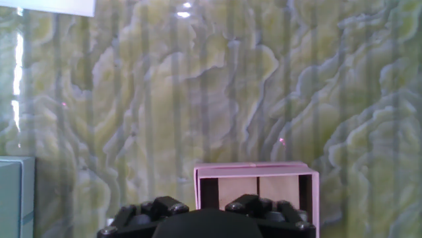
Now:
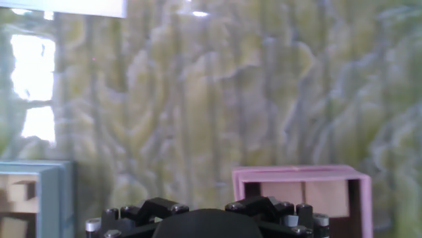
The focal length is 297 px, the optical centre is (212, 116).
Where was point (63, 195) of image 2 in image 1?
[23, 190]
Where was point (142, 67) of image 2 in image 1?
[108, 64]
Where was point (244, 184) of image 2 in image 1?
[201, 179]
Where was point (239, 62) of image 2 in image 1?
[205, 63]
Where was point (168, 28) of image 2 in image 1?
[137, 28]
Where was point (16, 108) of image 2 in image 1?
out of view
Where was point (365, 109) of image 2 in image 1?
[322, 111]
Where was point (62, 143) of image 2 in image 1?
[24, 139]
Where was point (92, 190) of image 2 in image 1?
[54, 186]
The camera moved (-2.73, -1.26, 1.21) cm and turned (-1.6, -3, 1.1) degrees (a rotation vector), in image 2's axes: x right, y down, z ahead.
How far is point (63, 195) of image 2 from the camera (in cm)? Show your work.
Match in image 1: (23, 190)
Lens distortion: small
Without the rotation = (23, 190) rotated by (1.6, 3, -1.1) degrees = (47, 182)
Disparity in x = 47 − 63 = -16 px
Pixels from centre = 47 − 212 = -165 px
Depth = (focal length × move right − pixels from centre × move ahead) / disparity = (297 × (-2.73) − (-165) × 1.21) / (-16) = (-810.81 − (-199.65)) / (-16) = -611.16 / (-16) = 38.2 cm
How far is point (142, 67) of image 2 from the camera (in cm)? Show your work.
Match in image 1: (108, 64)
Lens distortion: small
Without the rotation = (108, 64) rotated by (1.6, 3, -1.1) degrees = (124, 58)
Disparity in x = 124 − 142 = -18 px
Pixels from centre = 124 − 212 = -88 px
Depth = (focal length × move right − pixels from centre × move ahead) / disparity = (297 × (-2.73) − (-88) × 1.21) / (-18) = (-810.81 − (-106.48)) / (-18) = -704.33 / (-18) = 39.1 cm
